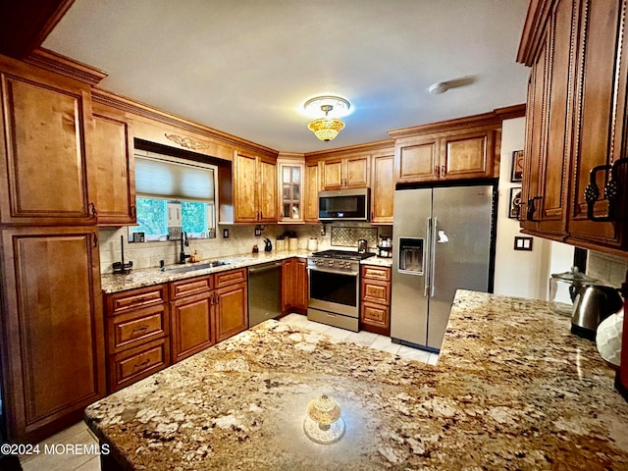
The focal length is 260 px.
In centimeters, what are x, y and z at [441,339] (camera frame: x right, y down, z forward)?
(132, 107, 273)

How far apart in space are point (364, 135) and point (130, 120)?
234 cm

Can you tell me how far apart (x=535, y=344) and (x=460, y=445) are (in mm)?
821

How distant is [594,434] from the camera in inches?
25.8

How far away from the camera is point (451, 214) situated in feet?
8.61

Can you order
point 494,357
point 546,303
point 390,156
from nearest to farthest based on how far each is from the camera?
point 494,357, point 546,303, point 390,156

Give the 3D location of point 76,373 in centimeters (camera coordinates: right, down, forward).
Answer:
(-159, 92, 176)

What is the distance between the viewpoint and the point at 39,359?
1.61m

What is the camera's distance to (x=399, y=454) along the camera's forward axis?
568mm

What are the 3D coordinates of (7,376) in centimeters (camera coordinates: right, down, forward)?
(-176, 81, 151)

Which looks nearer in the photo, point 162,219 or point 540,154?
point 540,154

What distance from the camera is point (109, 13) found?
1255 millimetres

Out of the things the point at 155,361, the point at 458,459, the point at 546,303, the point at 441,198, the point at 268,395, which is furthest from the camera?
the point at 441,198

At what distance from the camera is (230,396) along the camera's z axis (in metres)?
0.77

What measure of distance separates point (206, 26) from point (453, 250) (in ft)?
8.63

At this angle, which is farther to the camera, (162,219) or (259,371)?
(162,219)

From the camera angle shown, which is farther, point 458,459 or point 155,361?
point 155,361

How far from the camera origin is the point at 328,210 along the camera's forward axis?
145 inches

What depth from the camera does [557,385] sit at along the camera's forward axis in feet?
2.82

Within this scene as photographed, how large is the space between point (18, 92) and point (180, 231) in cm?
170

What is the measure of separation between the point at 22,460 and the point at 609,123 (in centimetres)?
297

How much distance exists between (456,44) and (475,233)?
5.47ft

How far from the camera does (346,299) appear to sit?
133 inches
